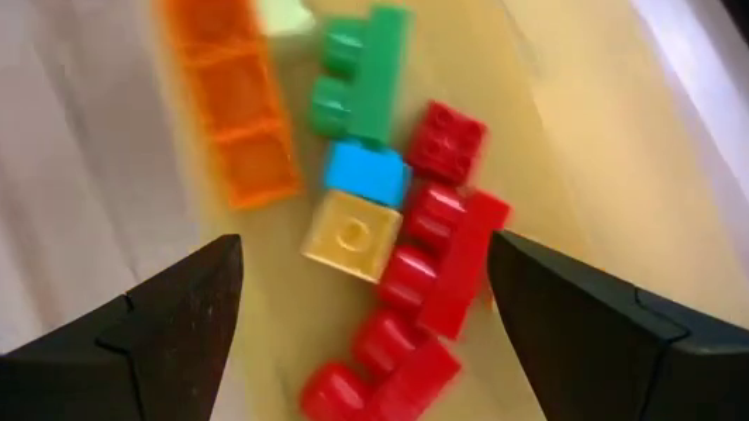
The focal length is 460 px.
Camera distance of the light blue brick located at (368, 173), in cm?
19.1 cm
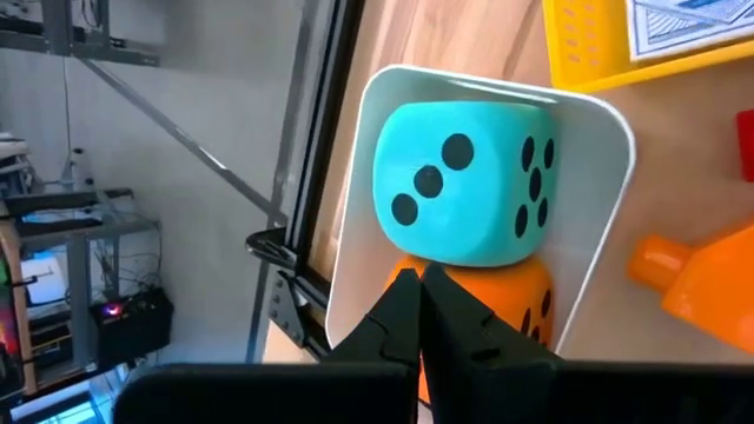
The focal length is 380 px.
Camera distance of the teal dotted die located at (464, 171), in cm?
17.7 cm
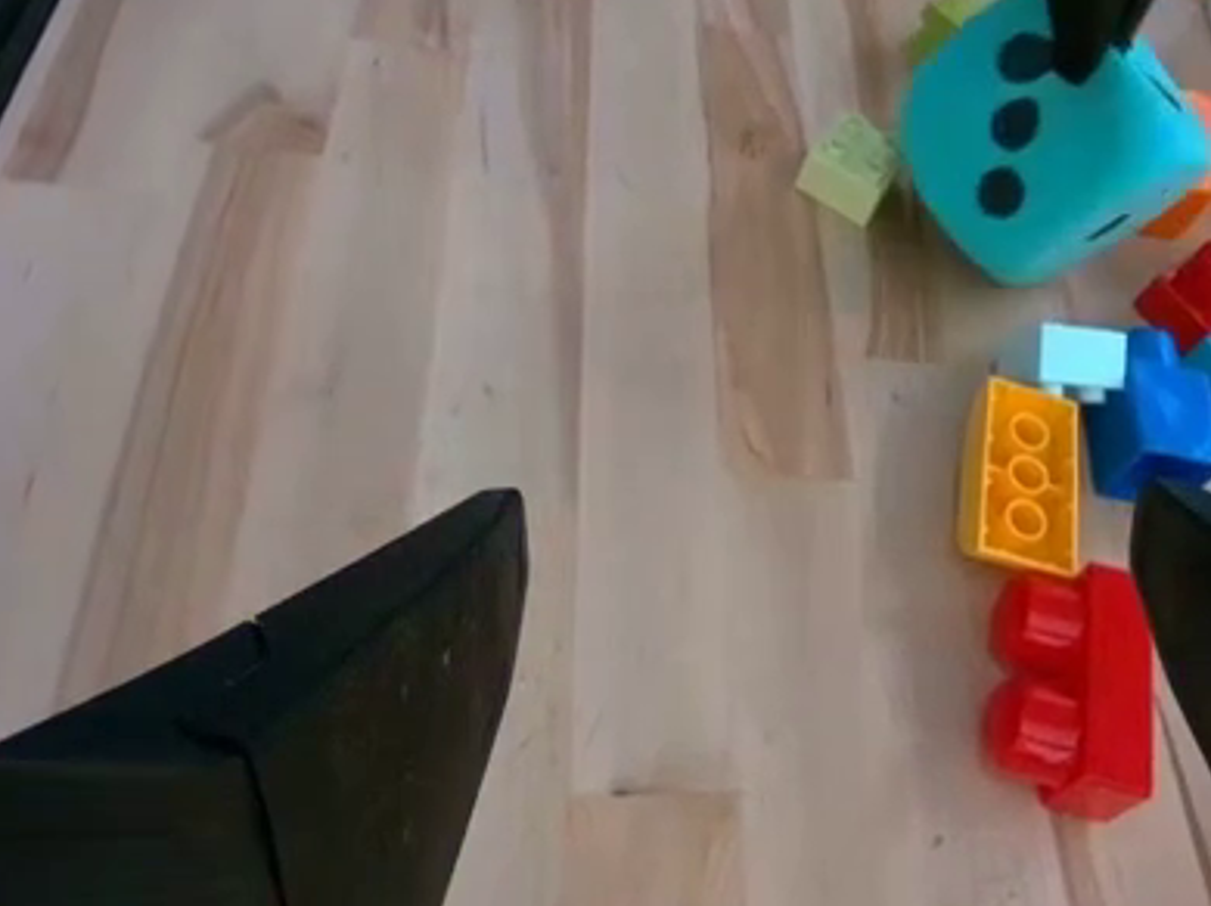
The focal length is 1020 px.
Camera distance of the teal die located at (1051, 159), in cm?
32.8 cm
